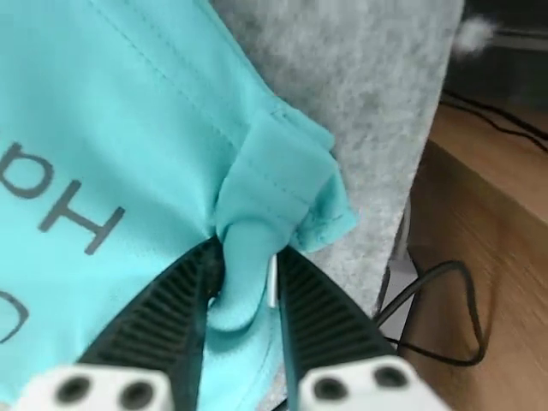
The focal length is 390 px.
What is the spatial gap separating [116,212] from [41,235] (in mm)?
27

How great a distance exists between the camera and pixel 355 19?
0.112 meters

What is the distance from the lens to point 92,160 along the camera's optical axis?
0.399ft

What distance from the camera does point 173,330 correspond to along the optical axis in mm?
90

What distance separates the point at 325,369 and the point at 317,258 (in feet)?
0.244

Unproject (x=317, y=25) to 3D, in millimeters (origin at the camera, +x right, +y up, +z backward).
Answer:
(14, 50, -113)

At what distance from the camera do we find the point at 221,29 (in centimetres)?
10.8

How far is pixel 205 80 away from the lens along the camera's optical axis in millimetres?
113

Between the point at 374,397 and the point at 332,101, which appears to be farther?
the point at 332,101

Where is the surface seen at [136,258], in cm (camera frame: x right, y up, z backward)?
(-4.5, -2.0, -13.2)

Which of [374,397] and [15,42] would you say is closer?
[374,397]

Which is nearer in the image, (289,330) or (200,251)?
(289,330)

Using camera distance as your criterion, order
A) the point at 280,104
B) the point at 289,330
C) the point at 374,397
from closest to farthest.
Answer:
the point at 374,397 → the point at 289,330 → the point at 280,104

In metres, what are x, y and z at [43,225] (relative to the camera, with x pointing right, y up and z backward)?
(-0.074, -0.009, -0.128)

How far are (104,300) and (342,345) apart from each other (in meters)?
0.092

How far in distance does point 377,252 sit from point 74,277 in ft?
0.361

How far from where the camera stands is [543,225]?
227 millimetres

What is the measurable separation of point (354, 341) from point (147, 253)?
7.5cm

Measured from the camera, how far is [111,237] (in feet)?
0.426

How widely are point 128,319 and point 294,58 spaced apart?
85 millimetres

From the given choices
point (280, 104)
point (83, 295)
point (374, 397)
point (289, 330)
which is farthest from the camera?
point (83, 295)

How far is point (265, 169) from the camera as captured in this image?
4.62 inches

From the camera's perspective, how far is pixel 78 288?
13.9 centimetres
